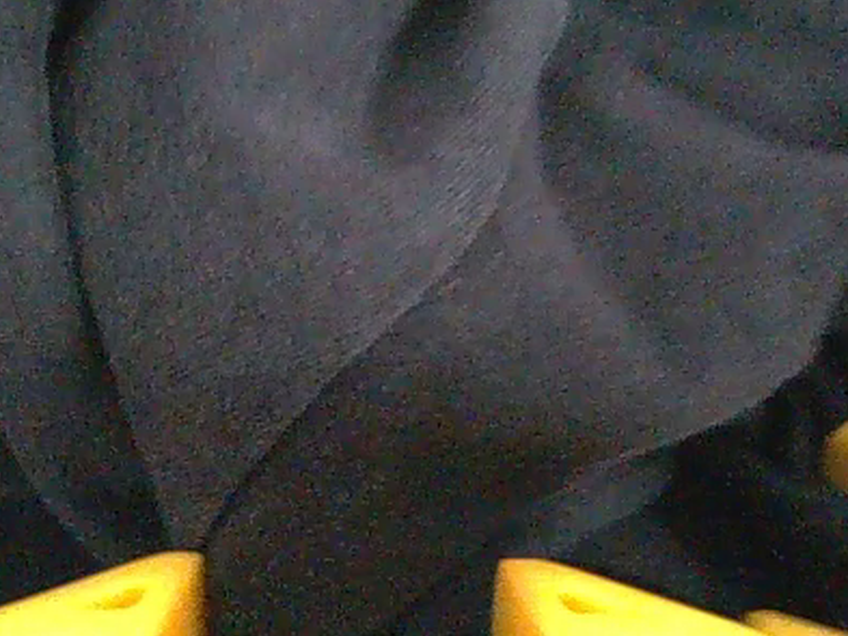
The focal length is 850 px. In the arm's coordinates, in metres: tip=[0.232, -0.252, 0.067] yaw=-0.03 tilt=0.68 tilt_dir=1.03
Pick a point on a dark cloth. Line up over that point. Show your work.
Dark cloth: at (124, 292)
Where the gripper would land: (256, 541)
Gap right in the picture ≈ -0.025 m
Gap up in the picture ≈ 0.034 m
Picture right, in the arm's axes = (cos(yaw), sin(yaw)) = (cos(-0.03), sin(-0.03)) = (1.000, -0.030)
Picture up, in the arm's axes = (-sin(yaw), cos(yaw)) = (0.030, 1.000)
Move = gap right × picture right + gap up × picture up = -0.025 × (1.000, -0.030) + 0.034 × (0.030, 1.000) = (-0.024, 0.035) m
New position = tip + move = (0.232, -0.252) + (-0.024, 0.035) = (0.208, -0.217) m
Length of the move = √((-0.024)² + 0.035²) = 0.042 m
Lined up already (within 0.02 m)? 0.042 ≥ 0.02, so no
